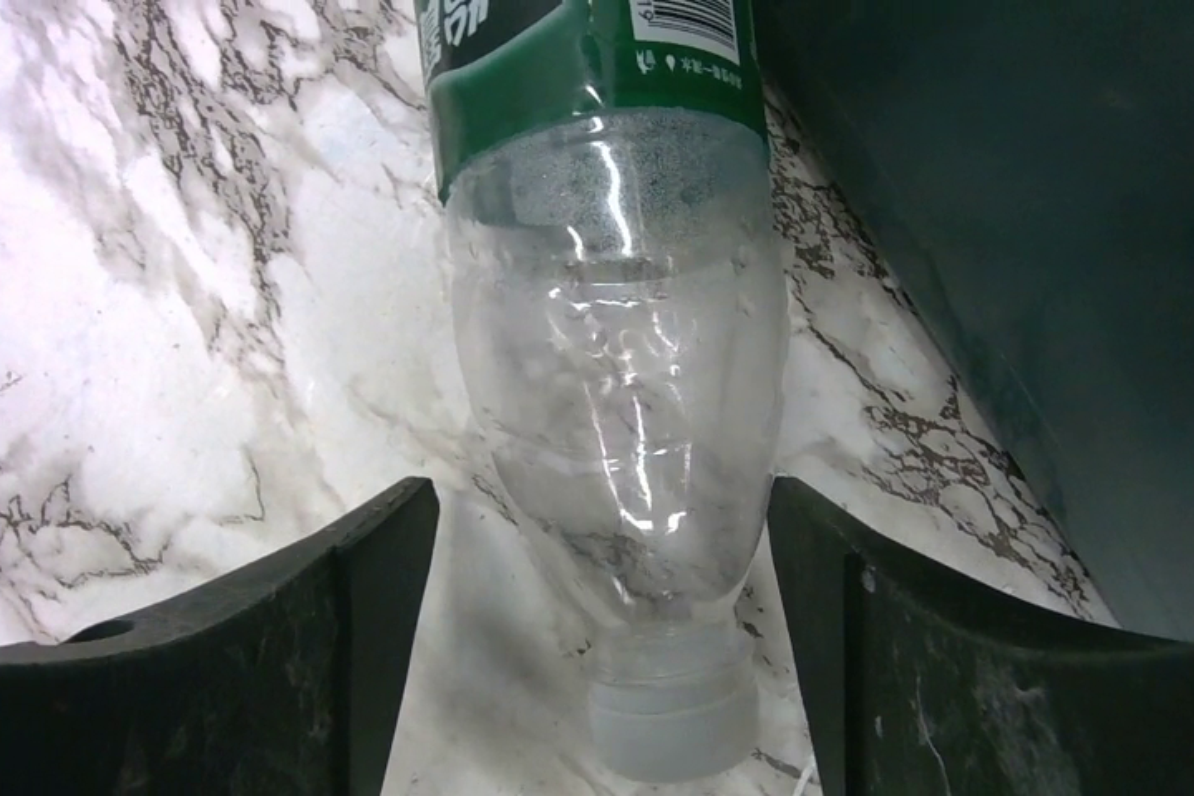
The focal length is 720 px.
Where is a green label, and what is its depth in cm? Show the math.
Position in the image: (529, 62)
Opposite edges: (428, 99), (755, 56)
Apparent size = √((755 − 428)² + (99 − 56)²) = 330 px
Real size ≈ 5.4 cm
Distance = focal length × real size ÷ apparent size = 720 × 5.4 ÷ 330 = 11.8 cm
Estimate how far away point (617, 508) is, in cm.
11.9
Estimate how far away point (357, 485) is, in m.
0.17
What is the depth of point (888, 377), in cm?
16.7
